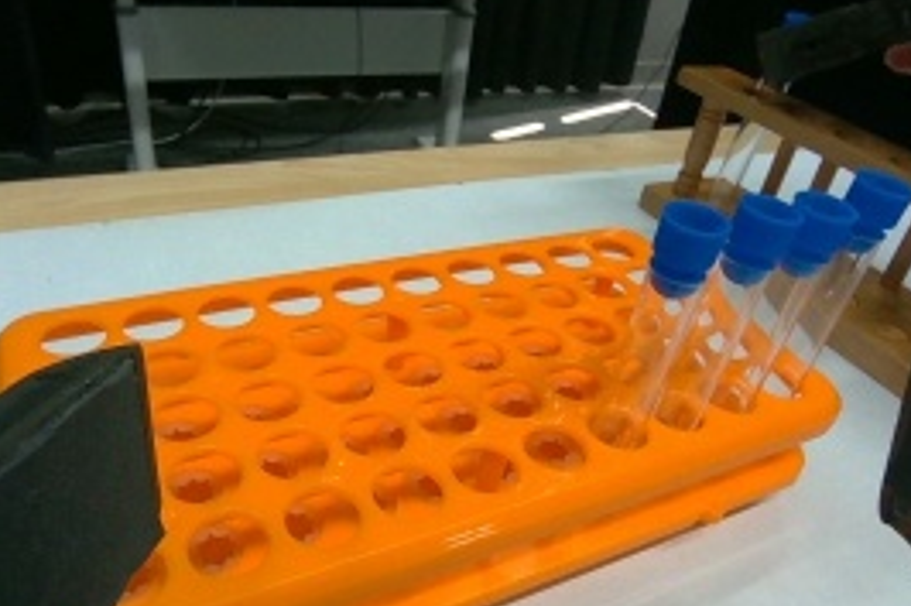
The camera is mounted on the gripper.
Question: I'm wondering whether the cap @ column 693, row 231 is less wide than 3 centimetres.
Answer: Yes.

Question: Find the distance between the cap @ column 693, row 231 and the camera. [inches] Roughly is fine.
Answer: 7 inches.

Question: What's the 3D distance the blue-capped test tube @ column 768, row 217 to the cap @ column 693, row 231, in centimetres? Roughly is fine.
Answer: 3 centimetres.

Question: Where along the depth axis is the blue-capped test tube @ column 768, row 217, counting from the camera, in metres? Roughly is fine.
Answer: 0.19 metres.

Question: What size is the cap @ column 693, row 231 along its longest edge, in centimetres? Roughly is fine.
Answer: 2 centimetres.

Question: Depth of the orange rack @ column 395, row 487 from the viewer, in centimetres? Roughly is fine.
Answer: 19 centimetres.

